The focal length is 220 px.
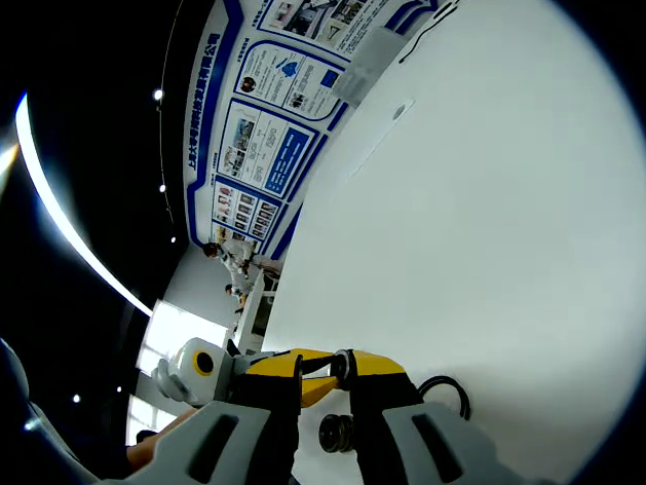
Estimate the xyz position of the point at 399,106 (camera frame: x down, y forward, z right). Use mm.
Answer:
(-289, 373, 158)

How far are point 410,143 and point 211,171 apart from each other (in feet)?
9.924

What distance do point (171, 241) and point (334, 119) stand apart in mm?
3498

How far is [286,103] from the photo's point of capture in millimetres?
1848

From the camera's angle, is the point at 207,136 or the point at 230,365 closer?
the point at 230,365

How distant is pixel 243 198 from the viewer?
301.7 centimetres

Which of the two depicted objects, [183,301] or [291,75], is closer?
[291,75]

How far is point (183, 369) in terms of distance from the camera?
15.0 cm

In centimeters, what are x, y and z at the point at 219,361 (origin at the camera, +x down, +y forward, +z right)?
(12.7, 19.1, -11.4)

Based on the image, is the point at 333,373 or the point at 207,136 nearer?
the point at 333,373

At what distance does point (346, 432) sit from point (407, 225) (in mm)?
207

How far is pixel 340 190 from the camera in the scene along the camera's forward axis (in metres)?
0.522

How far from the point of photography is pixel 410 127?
0.953 feet

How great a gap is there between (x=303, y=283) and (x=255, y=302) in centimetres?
162.4

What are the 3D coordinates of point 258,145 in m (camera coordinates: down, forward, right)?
(-1.138, 2.285, -0.754)

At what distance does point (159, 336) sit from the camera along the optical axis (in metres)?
2.951

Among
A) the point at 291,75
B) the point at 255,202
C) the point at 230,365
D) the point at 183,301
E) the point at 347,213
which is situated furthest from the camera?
the point at 183,301

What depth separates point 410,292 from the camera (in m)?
0.170

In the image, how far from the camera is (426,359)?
0.400ft

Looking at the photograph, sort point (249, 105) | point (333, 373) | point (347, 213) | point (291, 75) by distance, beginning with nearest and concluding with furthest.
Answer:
point (333, 373) → point (347, 213) → point (291, 75) → point (249, 105)

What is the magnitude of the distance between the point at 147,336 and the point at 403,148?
4.694m

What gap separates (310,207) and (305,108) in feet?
5.232

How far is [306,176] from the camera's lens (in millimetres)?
2590
